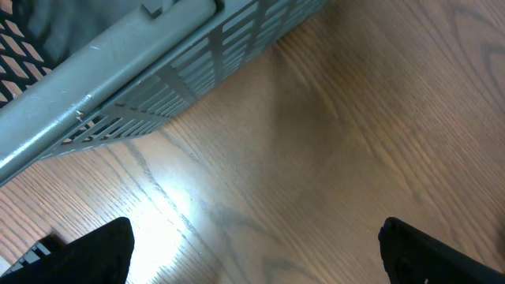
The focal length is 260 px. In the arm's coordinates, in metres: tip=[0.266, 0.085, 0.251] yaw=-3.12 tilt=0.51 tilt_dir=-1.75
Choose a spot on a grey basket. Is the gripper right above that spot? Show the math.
Grey basket: at (125, 84)
Where the gripper would land: (231, 174)
Gap right in the image ≈ -0.056 m
Gap up in the image ≈ 0.060 m
Image right, in the arm's axes = (cos(yaw), sin(yaw)) = (cos(-3.12), sin(-3.12)) = (-1.000, -0.022)
Image up, in the arm's axes = (-sin(yaw), cos(yaw)) = (0.022, -1.000)
Move = gap right * image right + gap up * image up = -0.056 * (-1.000, -0.022) + 0.060 * (0.022, -1.000) = (0.057, -0.059) m
Target = tip + move = (0.266, 0.085) + (0.057, -0.059) = (0.323, 0.026) m
Distance to move = sqrt(0.057^2 + (-0.059)^2) = 0.082 m
Lined up (within 0.02 m)? 0.082 >= 0.02, so no
